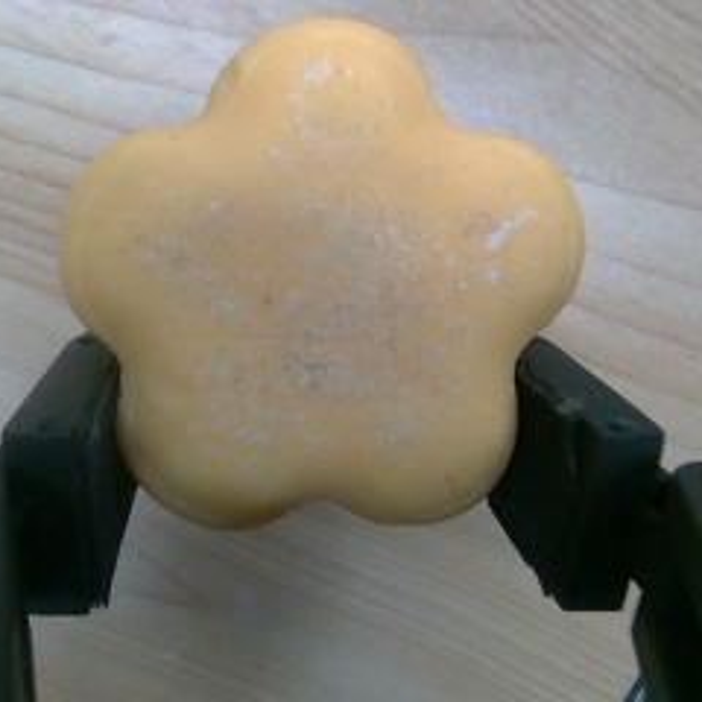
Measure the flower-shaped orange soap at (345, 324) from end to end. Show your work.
Physical span ≈ 5.9 cm
Opposite edges: (115, 143), (508, 452)
Span in pixels = sqrt((508 - 115)^2 + (452 - 143)^2) = 500 px
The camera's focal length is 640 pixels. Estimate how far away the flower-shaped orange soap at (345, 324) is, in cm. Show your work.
Distance = focal length * physical span / span in pixels = 640 * 5.9 / 500 = 7.6 cm
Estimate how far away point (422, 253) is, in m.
0.070
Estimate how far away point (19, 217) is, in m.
0.126
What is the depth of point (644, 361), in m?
0.133
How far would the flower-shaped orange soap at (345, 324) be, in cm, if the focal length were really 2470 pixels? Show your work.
Distance = focal length * physical span / span in pixels = 2470 * 5.9 / 500 = 29.1 cm
